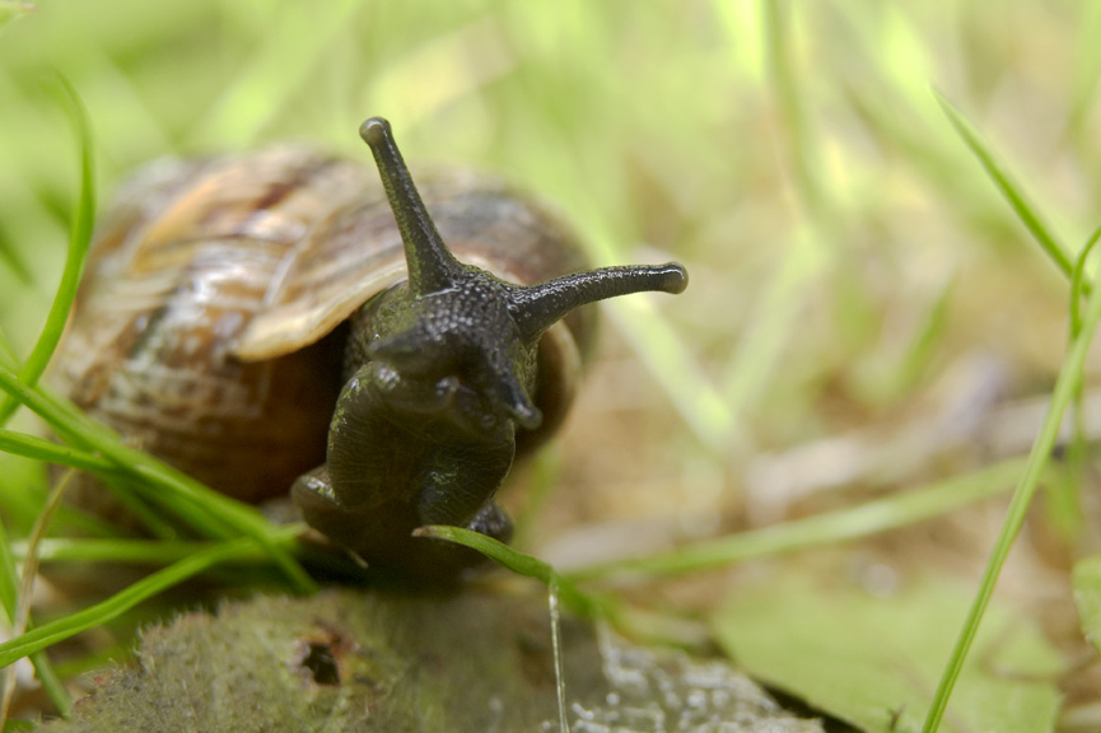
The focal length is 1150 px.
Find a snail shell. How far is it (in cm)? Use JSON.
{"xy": [307, 327], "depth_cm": 4.5}
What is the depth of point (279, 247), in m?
0.05
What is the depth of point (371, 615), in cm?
4.3
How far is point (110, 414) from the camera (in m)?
0.05
